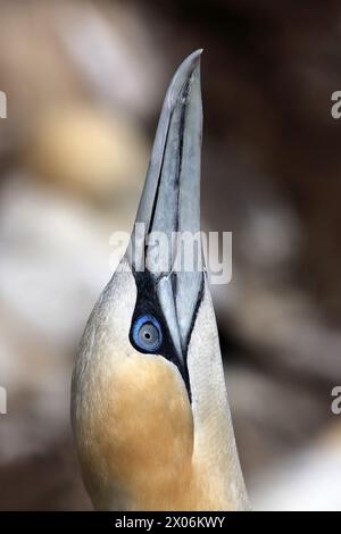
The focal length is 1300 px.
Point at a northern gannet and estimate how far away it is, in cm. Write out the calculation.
Location: (157, 350)
Opposite edges: (150, 507), (188, 57)
Size in pixels = sqrt((188 - 150)**2 + (507 - 57)**2) = 452 px
True size ~ 19.5 cm
Distance from the camera = focal length * true size / size in pixels = 1300 * 19.5 / 452 = 56.1 cm
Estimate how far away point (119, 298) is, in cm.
55.5
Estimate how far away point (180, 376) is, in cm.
56.1
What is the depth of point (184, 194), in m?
0.562
